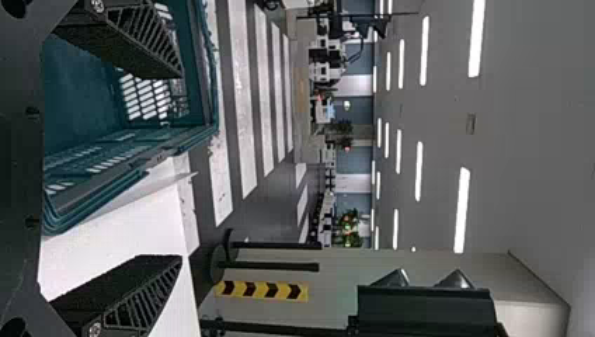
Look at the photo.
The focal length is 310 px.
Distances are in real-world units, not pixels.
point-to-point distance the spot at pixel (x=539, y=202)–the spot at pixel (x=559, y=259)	0.46 m
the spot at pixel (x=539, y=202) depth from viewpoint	2.49 m
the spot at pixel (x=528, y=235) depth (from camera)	2.63 m
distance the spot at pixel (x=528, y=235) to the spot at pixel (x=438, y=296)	1.58 m
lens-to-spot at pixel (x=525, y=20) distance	2.67 m
